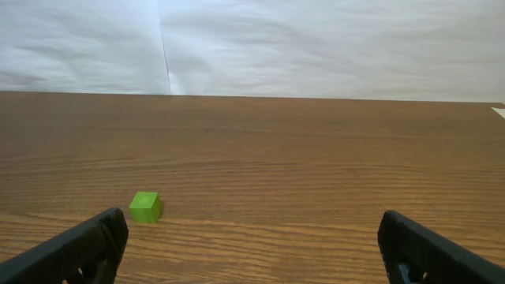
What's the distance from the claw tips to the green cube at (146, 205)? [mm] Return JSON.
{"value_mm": 236}
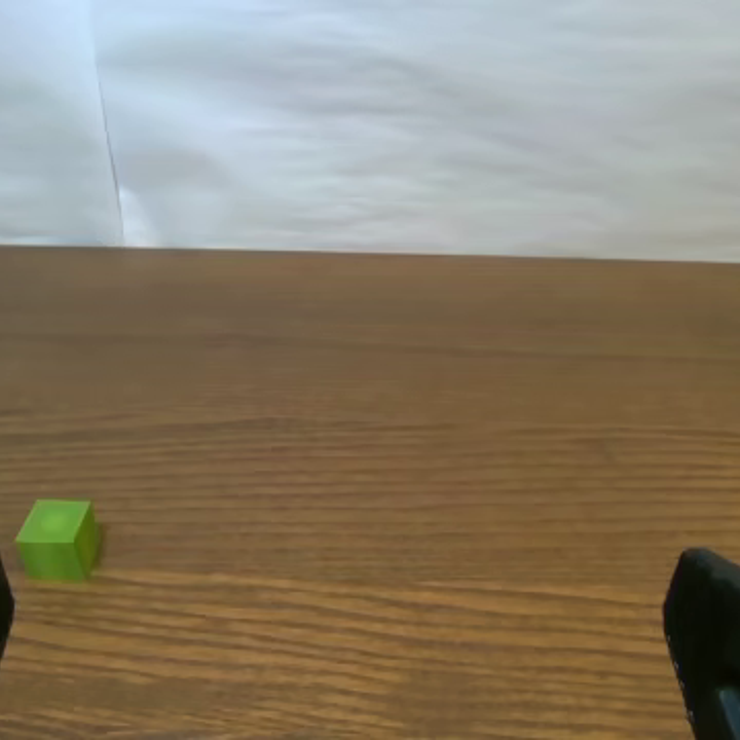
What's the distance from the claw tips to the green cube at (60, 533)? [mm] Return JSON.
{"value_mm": 235}
